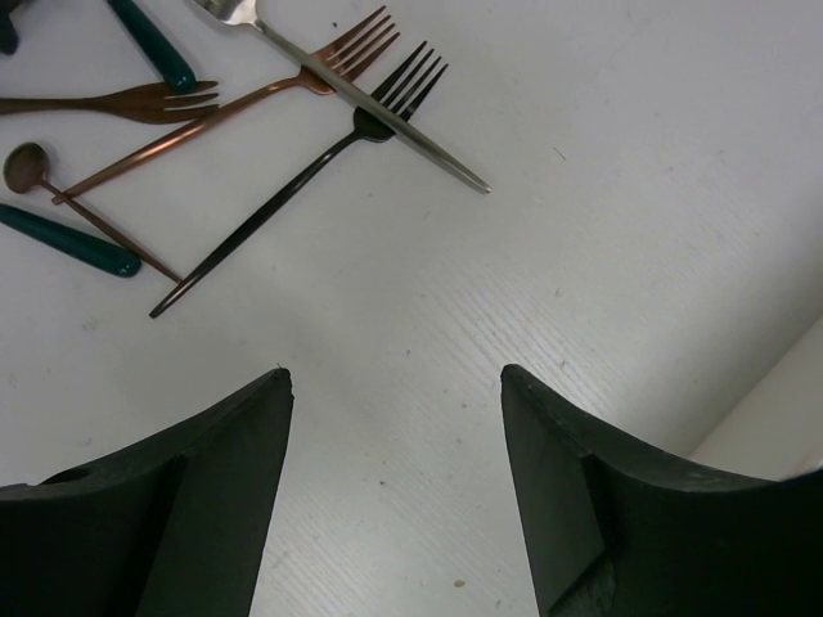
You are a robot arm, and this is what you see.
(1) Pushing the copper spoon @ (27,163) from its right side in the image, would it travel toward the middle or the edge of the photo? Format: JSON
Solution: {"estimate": "the edge"}
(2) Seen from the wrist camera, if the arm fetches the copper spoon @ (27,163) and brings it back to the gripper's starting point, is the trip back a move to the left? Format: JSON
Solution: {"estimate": "no"}
